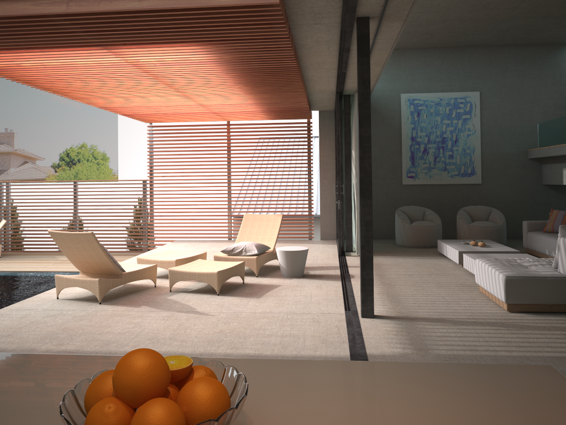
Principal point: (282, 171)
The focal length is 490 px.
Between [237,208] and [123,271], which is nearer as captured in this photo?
[123,271]

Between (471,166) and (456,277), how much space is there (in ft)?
15.9

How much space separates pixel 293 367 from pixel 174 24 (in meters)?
3.85

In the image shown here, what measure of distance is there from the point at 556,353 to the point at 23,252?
461 inches

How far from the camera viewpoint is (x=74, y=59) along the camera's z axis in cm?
557

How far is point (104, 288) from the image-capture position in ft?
18.2

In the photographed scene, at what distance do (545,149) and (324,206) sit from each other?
473cm

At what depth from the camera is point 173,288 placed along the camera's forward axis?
6.31 metres

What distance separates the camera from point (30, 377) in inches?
44.2

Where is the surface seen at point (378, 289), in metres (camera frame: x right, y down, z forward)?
(1.18, 1.45, 6.01)

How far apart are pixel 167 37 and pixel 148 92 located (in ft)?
10.0

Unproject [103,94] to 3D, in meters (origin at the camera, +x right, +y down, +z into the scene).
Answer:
(-2.88, -1.24, 7.84)

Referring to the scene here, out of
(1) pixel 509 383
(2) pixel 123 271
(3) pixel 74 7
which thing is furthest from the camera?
(2) pixel 123 271

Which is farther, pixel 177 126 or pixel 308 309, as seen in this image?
pixel 177 126

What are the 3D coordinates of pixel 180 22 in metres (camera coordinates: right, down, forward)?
(-0.93, -1.34, 4.41)

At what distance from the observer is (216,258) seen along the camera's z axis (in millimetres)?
7146

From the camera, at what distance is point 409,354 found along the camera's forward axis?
3.74m

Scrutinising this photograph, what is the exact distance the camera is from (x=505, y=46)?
35.7 ft

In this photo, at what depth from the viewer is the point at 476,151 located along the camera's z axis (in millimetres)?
10871

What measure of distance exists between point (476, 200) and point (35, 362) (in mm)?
10850

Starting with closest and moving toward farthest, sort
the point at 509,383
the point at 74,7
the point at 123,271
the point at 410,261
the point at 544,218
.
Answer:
the point at 509,383 < the point at 74,7 < the point at 123,271 < the point at 410,261 < the point at 544,218

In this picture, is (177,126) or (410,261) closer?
(410,261)

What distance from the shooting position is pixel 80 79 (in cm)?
671
